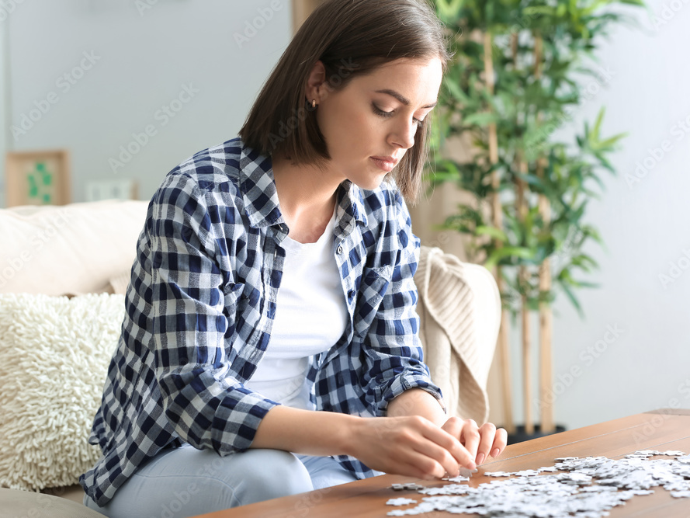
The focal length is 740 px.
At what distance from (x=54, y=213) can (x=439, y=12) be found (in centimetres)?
144

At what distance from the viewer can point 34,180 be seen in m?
3.68

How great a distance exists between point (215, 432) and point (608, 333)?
2.28 m

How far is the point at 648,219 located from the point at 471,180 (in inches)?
27.7

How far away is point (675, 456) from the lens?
1.00m

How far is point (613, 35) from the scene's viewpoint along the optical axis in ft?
9.41

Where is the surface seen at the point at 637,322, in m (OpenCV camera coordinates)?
(1.14, 0.25, 2.85)

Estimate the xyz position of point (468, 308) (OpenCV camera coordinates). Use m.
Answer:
(0.30, 0.12, 1.81)

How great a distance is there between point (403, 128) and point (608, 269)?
6.57 feet

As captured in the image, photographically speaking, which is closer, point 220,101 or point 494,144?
point 494,144

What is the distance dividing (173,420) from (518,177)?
6.36 ft

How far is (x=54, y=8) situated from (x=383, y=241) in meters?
3.11

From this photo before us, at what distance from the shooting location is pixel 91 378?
4.95 ft

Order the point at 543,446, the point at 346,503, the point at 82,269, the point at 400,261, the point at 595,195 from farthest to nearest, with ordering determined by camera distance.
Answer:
the point at 595,195, the point at 82,269, the point at 400,261, the point at 543,446, the point at 346,503

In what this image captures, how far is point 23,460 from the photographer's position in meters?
1.43

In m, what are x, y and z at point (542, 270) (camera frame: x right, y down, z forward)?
(0.73, 0.04, 2.73)

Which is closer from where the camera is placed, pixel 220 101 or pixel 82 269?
pixel 82 269

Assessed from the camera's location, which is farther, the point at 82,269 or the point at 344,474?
the point at 82,269

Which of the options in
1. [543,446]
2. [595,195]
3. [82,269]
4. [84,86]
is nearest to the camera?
[543,446]

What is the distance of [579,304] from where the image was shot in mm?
2766

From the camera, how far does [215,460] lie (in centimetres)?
102

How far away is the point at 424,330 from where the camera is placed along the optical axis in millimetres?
1806

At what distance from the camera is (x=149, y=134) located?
3.87 m
